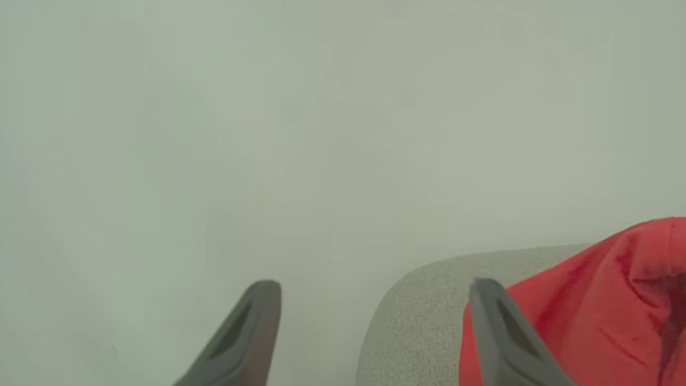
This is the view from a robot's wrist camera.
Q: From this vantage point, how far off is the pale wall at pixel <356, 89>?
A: 474 millimetres
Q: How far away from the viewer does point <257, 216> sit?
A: 541 millimetres
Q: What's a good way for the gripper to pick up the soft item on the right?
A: Pinch a raised fold of the fabric gently between the fingers and lift it slowly so it doesn't snag.
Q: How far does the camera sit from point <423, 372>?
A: 319 millimetres
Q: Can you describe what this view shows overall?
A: Most of the view is a plain, pale greenish-white surface. At the bottom there is a rounded, speckled grey shape with bright red cloth draped over its right side. Two grey gripper fingers reach in from the lower edge.
